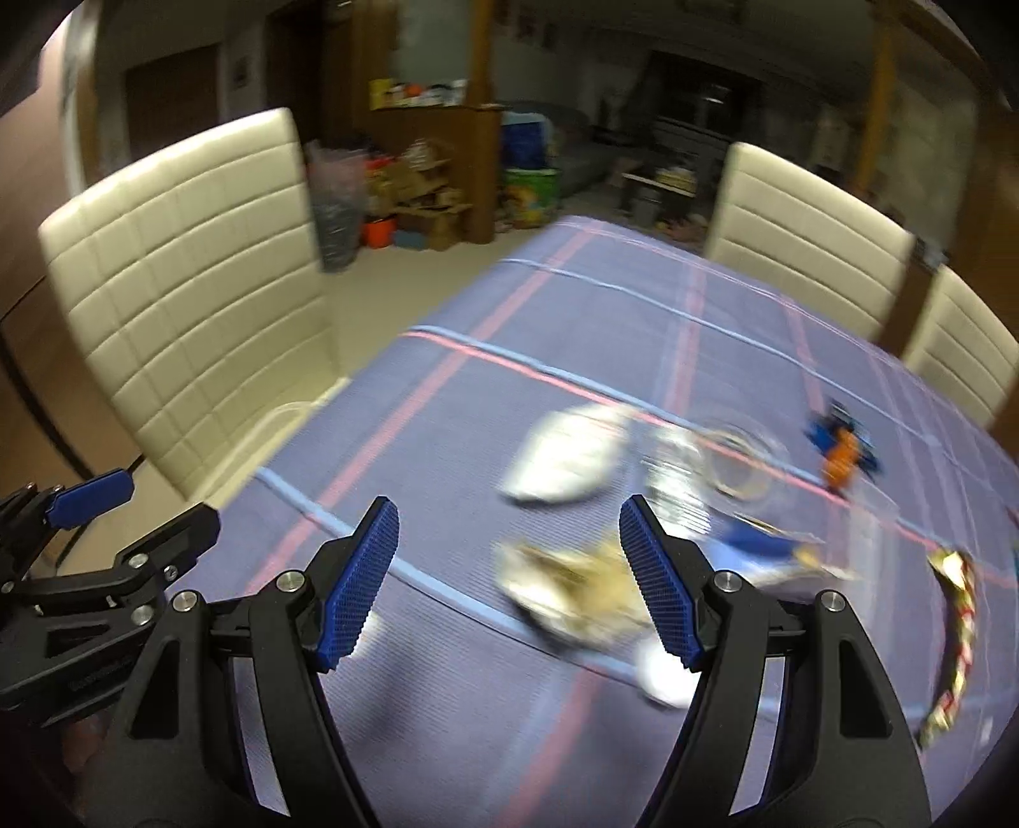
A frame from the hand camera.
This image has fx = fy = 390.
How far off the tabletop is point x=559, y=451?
2.0 centimeters
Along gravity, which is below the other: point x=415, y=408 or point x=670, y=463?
point x=415, y=408
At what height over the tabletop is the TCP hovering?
6.5 centimeters
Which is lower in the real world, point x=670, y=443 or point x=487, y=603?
point x=487, y=603
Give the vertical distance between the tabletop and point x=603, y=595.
2.0 centimeters
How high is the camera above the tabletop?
18.3 centimeters
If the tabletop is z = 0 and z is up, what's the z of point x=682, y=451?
2.7 centimeters
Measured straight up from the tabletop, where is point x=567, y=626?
1.8 centimeters
